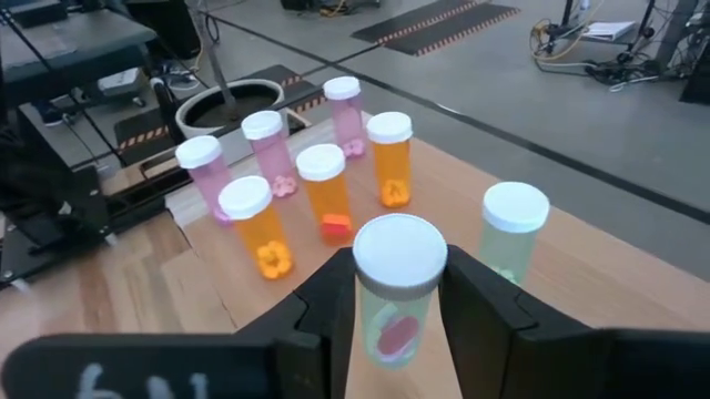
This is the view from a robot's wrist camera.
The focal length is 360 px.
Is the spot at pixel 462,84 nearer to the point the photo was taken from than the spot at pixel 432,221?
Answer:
nope
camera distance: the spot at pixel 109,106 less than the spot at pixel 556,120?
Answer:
nope
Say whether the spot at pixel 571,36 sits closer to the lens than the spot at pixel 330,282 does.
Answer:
nope
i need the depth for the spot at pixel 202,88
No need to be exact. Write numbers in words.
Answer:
three hundred centimetres
